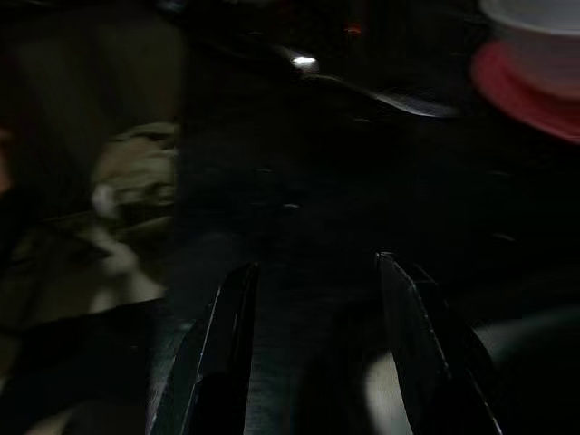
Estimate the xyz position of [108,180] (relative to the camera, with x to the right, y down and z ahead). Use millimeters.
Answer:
(-432, -73, 867)

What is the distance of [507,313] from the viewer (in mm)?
152

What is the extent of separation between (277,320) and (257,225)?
0.069 meters

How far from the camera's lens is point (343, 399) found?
0.442 ft

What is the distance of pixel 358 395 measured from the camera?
0.136 metres

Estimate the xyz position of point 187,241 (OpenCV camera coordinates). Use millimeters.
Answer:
(-56, 16, 199)

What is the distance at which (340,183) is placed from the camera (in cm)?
23.5

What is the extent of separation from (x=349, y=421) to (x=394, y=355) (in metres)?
0.053

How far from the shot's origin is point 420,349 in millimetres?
79

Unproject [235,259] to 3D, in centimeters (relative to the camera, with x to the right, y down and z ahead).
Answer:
(-2.8, 2.4, 18.4)

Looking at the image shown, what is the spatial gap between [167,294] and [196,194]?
85mm

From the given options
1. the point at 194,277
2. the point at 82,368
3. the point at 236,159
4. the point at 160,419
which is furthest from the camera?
the point at 82,368

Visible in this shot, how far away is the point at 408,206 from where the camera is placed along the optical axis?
0.212 m

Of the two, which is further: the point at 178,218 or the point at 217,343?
the point at 178,218

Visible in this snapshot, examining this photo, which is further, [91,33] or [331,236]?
[91,33]

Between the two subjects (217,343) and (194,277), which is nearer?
(217,343)

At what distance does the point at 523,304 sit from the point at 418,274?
0.091 metres

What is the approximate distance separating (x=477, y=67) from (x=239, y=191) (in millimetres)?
199

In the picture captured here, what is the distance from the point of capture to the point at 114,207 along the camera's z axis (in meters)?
0.857

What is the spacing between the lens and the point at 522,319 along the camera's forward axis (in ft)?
0.488

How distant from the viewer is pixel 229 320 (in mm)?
80

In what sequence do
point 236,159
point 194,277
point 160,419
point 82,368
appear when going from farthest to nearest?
point 82,368 → point 236,159 → point 194,277 → point 160,419

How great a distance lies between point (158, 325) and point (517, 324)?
5.93 inches
